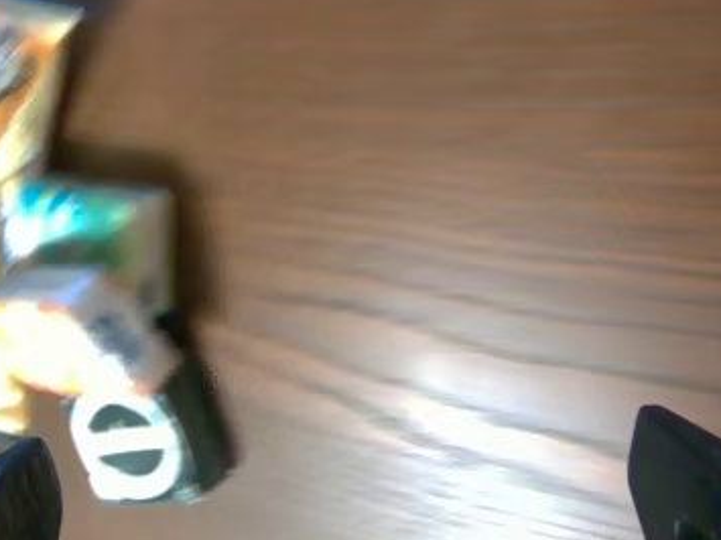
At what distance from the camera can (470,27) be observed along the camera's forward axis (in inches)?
8.09

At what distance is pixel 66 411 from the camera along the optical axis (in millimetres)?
335

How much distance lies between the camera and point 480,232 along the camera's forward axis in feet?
0.727

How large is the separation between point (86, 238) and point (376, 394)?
0.427 feet

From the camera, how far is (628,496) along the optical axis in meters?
0.225

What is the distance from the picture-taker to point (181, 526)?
12.55 inches

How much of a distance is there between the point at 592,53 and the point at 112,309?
18.7cm

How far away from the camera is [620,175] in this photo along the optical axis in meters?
0.200

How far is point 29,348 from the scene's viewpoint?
25.3 cm

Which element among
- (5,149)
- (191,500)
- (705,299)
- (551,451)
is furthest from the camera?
(191,500)

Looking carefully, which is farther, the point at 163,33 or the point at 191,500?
the point at 191,500

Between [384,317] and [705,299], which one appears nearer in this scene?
[705,299]

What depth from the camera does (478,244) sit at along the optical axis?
0.732 feet

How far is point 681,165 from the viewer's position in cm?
19.3

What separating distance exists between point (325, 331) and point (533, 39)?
12.8 centimetres

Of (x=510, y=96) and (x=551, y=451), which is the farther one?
(x=551, y=451)

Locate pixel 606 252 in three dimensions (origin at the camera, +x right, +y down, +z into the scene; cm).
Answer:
(7.5, -0.6, 20.7)

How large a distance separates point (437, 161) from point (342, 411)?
106mm

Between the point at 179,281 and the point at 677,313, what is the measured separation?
7.45 inches

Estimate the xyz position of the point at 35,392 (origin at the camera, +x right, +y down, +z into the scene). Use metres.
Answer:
(-0.171, 0.065, 0.341)

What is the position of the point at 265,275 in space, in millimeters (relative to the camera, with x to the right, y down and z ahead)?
(-38, 2, 262)

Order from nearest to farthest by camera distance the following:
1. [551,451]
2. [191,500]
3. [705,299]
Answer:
1. [705,299]
2. [551,451]
3. [191,500]

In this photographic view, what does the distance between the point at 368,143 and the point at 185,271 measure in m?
0.101
